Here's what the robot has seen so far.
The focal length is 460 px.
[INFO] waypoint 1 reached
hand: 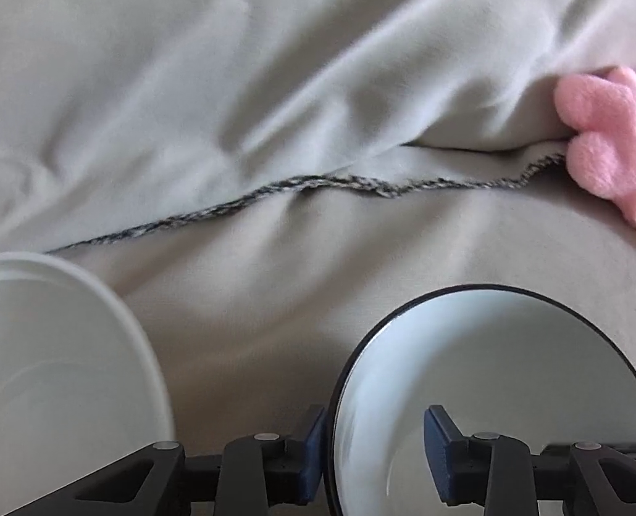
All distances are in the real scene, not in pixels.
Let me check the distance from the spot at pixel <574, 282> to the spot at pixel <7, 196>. 389 millimeters
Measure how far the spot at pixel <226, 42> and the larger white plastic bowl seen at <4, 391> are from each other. 226 millimeters
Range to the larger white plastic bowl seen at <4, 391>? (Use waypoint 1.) 195 millimeters
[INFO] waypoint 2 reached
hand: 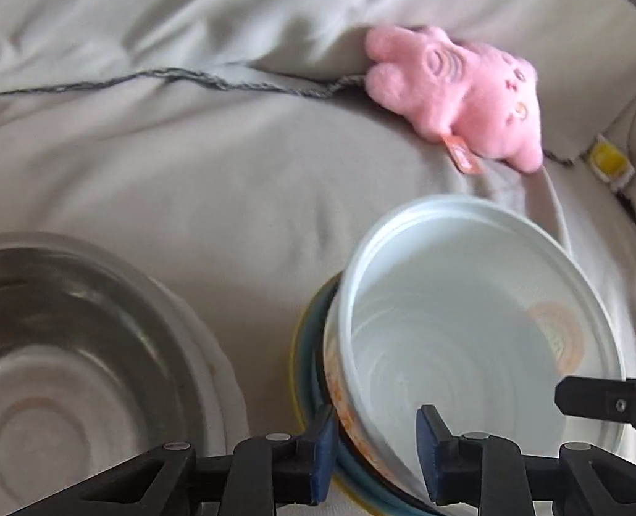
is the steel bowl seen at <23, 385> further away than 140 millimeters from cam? Yes
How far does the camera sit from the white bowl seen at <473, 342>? 219 millimeters
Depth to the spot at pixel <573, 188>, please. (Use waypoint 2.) 571 millimeters
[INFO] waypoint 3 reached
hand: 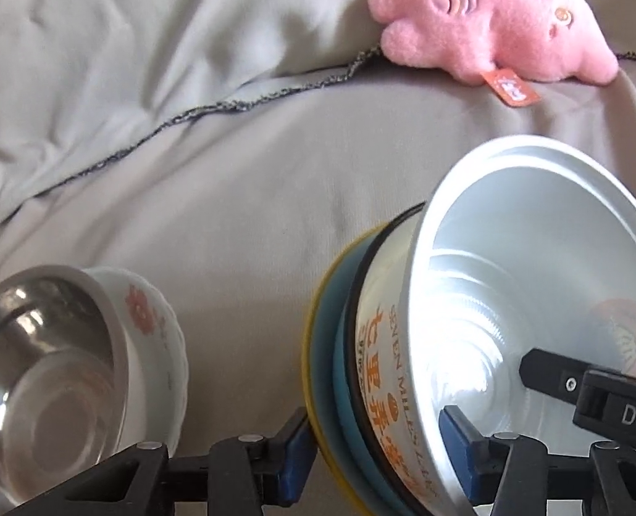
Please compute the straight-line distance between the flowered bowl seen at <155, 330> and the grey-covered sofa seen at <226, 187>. 145 millimeters
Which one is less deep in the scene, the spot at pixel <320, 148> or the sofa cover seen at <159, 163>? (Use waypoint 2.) The sofa cover seen at <159, 163>
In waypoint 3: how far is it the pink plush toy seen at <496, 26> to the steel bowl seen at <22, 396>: 489 millimeters
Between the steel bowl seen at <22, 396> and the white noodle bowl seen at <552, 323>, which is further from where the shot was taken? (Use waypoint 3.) The steel bowl
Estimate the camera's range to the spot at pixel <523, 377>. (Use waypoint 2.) 206 millimeters
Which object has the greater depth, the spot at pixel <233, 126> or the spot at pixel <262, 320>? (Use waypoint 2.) The spot at pixel <233, 126>
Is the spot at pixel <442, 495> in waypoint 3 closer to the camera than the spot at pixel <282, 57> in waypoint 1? Yes
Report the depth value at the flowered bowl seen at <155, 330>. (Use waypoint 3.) 268 millimeters
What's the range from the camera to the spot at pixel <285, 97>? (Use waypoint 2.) 450 millimeters
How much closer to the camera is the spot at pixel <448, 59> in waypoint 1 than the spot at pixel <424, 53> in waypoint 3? 122 millimeters
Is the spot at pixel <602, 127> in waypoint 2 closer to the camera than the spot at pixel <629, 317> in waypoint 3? No
